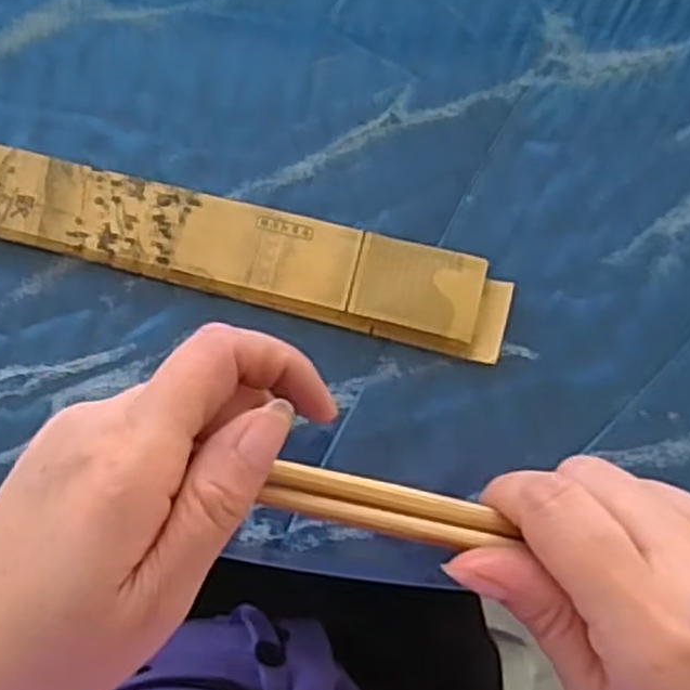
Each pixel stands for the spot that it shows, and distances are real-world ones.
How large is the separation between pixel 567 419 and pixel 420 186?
10.0 cm

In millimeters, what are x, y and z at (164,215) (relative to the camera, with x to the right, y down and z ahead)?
(-67, -48, 302)

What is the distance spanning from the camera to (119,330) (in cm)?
30.4

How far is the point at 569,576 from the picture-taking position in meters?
0.225

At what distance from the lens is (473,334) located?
1.036ft

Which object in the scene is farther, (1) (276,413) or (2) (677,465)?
(2) (677,465)

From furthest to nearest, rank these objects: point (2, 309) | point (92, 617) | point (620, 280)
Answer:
point (620, 280) > point (2, 309) > point (92, 617)

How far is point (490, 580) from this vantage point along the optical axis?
0.232 m

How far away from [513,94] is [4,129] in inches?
7.65

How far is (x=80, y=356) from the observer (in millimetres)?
300

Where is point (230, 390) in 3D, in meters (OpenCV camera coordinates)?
(-0.031, 0.012, 0.223)

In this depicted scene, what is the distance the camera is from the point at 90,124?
314 millimetres

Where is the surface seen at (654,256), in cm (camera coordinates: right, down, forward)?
(10.9, -3.2, 33.7)

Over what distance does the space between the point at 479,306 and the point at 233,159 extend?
10.5 cm

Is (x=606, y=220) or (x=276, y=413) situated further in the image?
(x=606, y=220)

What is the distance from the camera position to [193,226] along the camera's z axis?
304 millimetres

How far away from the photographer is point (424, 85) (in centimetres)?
33.3

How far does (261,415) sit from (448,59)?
0.182 m

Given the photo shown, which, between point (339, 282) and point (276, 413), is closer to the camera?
point (276, 413)

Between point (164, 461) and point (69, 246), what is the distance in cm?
12.4

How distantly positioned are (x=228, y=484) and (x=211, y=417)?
0.019 m

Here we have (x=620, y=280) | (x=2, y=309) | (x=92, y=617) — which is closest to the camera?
(x=92, y=617)

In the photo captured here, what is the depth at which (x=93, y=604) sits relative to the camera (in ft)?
0.656
